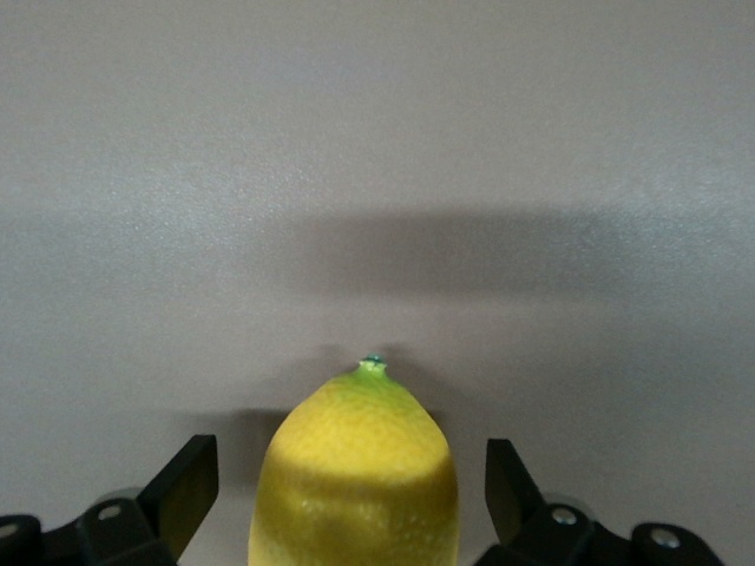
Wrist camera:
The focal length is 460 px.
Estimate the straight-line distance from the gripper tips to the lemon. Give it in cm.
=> Around 5.1 cm to the lemon.
